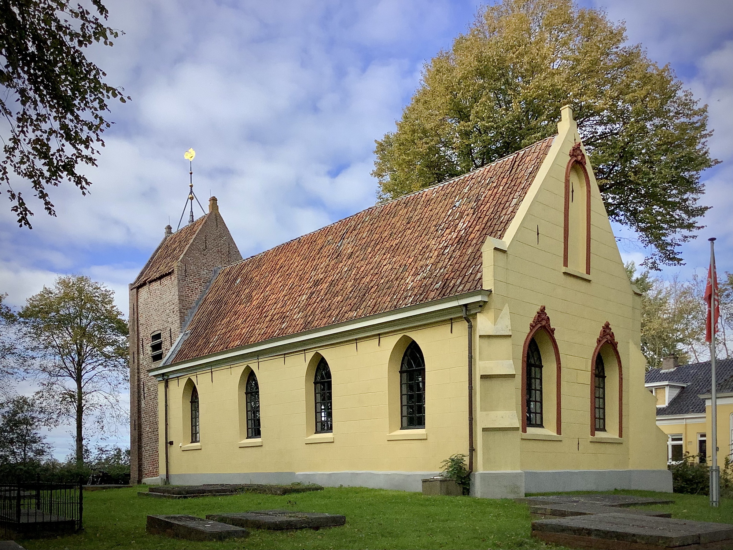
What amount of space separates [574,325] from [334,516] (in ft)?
34.5

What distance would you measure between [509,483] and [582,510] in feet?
14.9

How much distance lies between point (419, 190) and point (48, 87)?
53.0ft

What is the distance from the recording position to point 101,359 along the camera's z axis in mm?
43594

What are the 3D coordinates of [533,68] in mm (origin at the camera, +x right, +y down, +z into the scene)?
(6644, -8202, 29156)

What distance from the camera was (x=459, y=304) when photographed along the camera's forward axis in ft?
57.8

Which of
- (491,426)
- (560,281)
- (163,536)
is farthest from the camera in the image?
(560,281)

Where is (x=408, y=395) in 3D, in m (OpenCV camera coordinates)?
(1.11, 3.21, 19.55)

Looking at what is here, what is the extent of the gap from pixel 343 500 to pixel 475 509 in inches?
133

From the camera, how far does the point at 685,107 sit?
29.1 metres

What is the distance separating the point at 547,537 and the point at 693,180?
22604 mm

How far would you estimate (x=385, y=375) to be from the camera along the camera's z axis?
773 inches

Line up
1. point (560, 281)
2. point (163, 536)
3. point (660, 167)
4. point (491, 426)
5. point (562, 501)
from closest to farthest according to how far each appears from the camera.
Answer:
point (163, 536)
point (562, 501)
point (491, 426)
point (560, 281)
point (660, 167)

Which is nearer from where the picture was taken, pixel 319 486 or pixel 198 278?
pixel 319 486

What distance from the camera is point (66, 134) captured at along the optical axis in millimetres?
13219

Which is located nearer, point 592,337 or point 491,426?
point 491,426

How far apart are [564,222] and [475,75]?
11.5 meters

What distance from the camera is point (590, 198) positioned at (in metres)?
21.6

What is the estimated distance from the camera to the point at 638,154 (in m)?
28.5

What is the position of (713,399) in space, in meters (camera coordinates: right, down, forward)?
(7.77, 2.79, 16.42)

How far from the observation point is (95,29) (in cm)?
1262

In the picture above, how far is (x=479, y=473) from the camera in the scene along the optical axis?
1677cm
